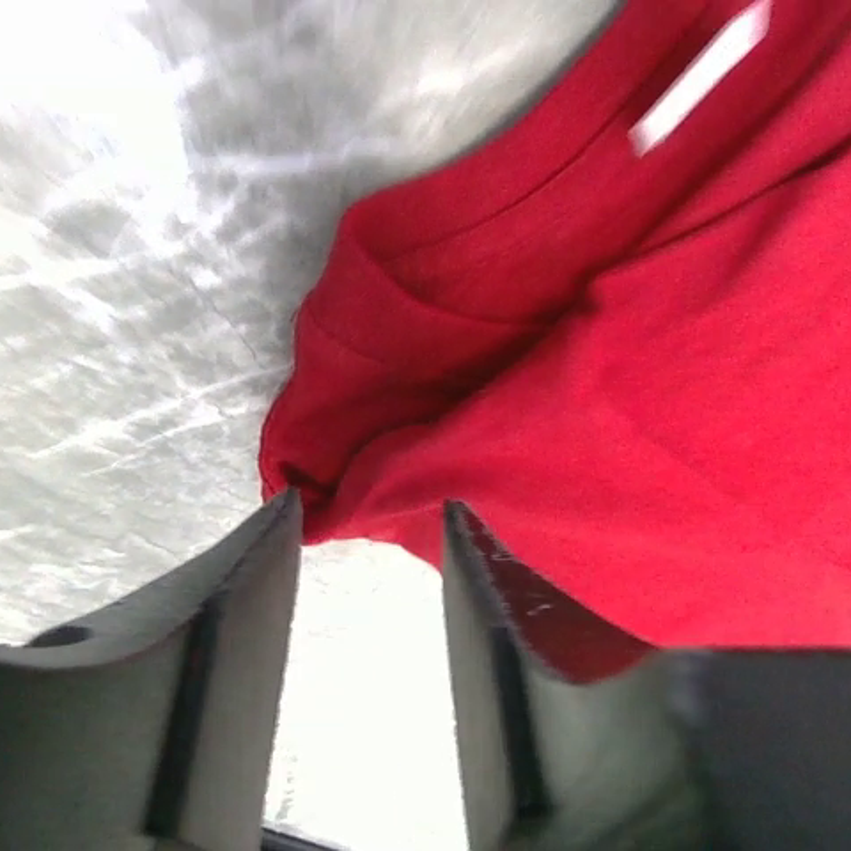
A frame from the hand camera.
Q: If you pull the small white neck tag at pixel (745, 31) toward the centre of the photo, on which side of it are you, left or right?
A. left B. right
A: A
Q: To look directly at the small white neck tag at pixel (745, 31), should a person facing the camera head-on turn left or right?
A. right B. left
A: B
